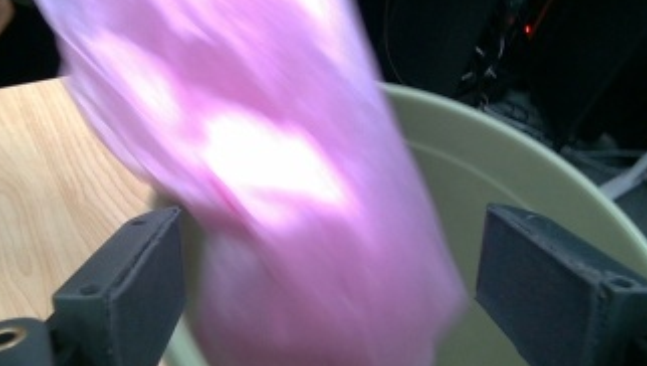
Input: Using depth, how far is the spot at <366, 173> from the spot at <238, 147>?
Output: 3.1 centimetres
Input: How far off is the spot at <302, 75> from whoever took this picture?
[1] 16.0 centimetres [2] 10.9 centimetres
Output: [2] 10.9 centimetres
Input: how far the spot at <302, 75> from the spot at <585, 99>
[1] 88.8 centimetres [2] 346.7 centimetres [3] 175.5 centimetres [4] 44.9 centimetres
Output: [3] 175.5 centimetres
